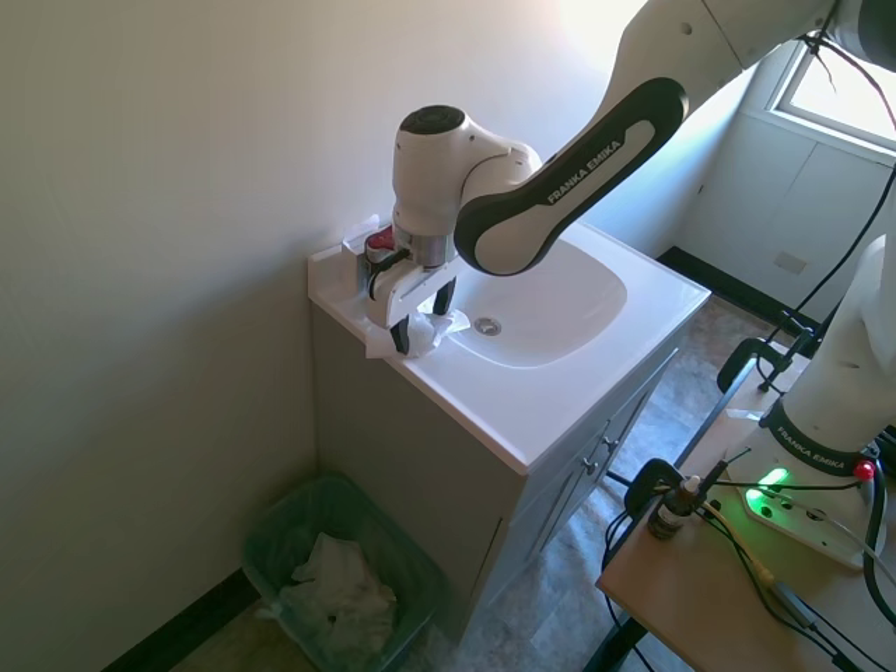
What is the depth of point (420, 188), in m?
0.620
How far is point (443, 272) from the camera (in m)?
0.768
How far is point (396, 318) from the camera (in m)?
0.730
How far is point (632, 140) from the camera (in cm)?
50.9
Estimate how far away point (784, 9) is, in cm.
45.9
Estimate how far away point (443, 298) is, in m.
0.839
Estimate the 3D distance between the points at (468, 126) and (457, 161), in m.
0.038
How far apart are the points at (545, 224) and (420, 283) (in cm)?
22.6
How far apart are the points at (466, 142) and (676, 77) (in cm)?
21.3
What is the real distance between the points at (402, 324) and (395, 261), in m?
0.112
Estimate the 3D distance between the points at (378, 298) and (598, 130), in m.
0.324
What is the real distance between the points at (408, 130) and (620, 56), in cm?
22.3
